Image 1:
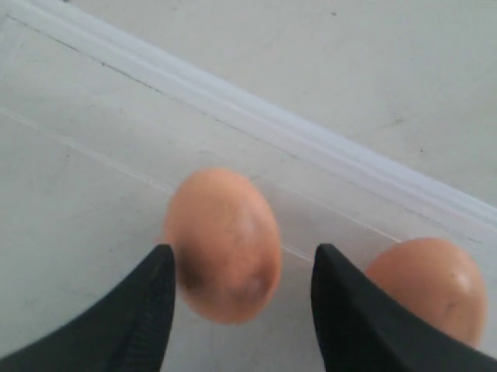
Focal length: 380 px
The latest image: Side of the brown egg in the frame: right.
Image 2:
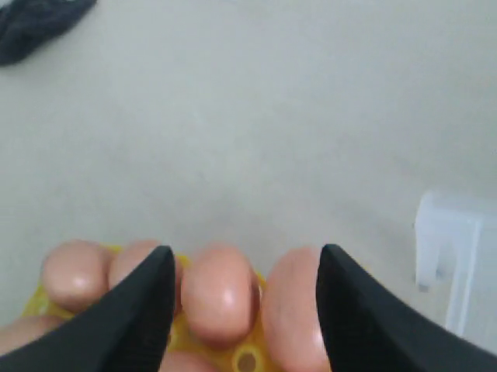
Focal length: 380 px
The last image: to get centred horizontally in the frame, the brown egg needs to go right.
